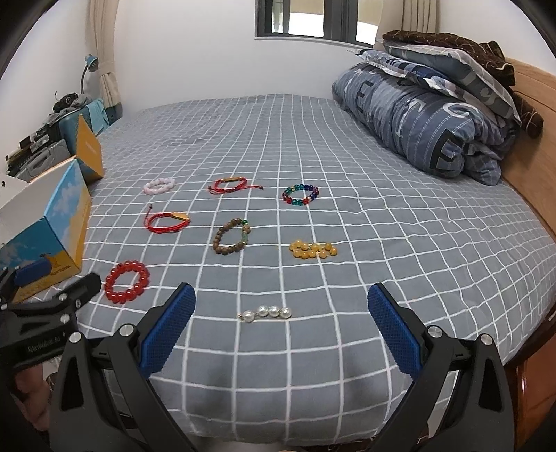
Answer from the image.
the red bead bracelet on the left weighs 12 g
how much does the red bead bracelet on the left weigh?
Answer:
12 g
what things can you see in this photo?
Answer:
a bed, bracelets, folded bedding, boxes, a window, a curtain and black gripper parts
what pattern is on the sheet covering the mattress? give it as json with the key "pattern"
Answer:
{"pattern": "checked grid"}
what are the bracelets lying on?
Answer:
the bed
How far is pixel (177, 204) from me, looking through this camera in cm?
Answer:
~34.7 centimetres.
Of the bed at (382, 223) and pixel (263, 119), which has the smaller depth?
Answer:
The bed at (382, 223).
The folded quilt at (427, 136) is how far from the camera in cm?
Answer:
~43.6 centimetres.
